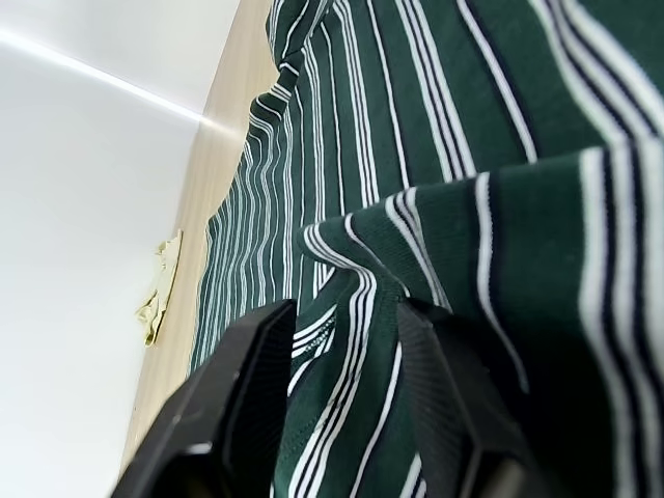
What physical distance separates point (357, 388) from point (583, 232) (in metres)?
0.074

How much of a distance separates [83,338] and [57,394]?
10.3cm

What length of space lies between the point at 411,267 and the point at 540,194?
0.041 metres

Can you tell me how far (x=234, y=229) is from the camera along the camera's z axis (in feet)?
1.061

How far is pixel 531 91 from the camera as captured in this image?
86 millimetres

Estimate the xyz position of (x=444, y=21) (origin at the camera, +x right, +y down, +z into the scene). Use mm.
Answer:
(39, -92, 115)

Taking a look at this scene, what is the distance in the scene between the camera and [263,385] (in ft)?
0.214

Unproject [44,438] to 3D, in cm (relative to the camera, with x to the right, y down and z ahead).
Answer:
(-49.4, 28.2, 52.0)

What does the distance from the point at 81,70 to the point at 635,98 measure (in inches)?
42.57

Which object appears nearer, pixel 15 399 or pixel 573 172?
pixel 573 172

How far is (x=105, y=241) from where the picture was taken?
0.676 meters

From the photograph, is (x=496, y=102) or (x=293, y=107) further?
(x=293, y=107)

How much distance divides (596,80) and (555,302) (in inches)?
2.15

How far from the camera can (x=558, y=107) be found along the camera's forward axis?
80 millimetres

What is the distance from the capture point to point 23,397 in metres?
0.522

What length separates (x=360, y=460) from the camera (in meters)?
0.101

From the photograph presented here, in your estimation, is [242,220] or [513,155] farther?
[242,220]

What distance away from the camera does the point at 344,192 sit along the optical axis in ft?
0.510

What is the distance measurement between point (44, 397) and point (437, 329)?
2.422ft

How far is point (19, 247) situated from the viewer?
58.6 cm

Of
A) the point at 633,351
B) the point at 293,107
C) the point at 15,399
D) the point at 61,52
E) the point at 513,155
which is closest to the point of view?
the point at 633,351

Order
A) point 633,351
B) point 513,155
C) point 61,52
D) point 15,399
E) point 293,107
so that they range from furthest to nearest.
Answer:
point 61,52, point 15,399, point 293,107, point 513,155, point 633,351

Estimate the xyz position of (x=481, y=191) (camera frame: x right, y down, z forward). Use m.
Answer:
(0.036, -0.020, 0.078)
